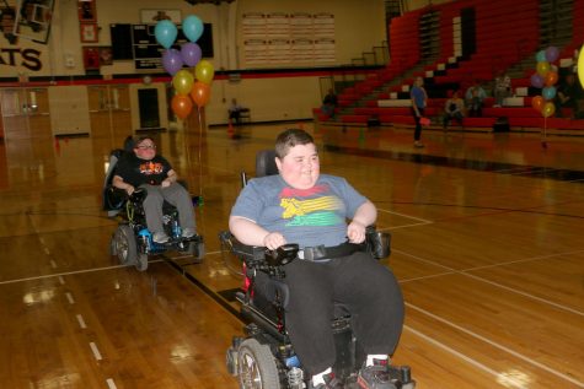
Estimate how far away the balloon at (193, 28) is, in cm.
881.2
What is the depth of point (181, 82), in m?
8.320
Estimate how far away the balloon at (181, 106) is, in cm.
845.3
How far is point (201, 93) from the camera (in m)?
8.508
